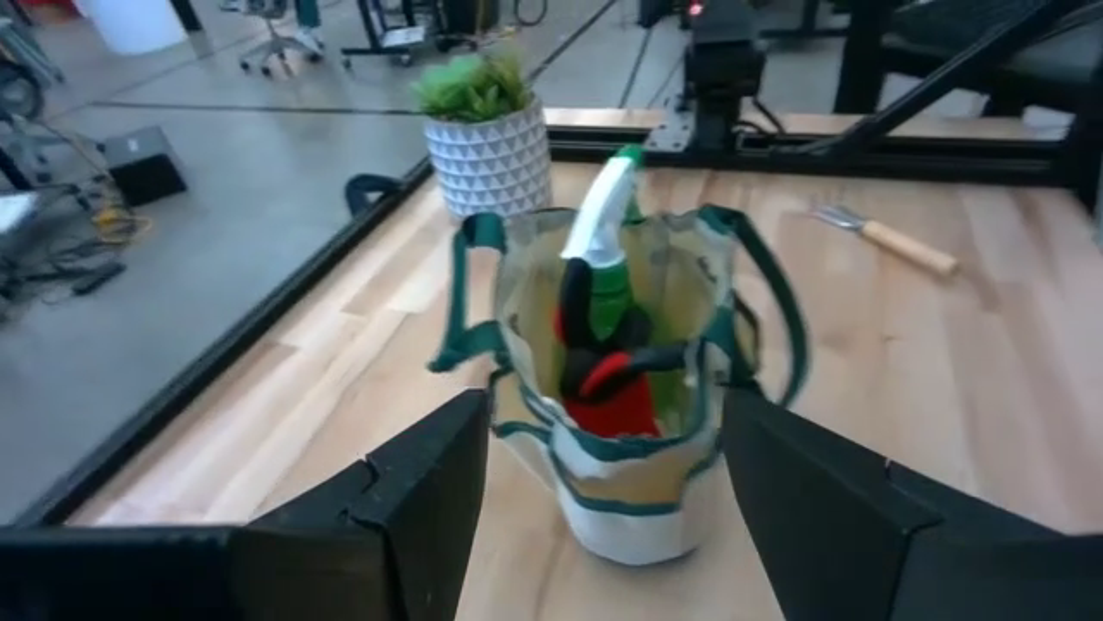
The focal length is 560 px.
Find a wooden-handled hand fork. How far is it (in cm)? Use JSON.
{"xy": [933, 259], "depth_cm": 48.2}
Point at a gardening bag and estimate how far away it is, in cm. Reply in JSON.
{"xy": [633, 483], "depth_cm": 25.5}
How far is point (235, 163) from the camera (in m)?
3.122
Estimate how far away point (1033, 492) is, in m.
0.331
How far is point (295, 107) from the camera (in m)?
3.710
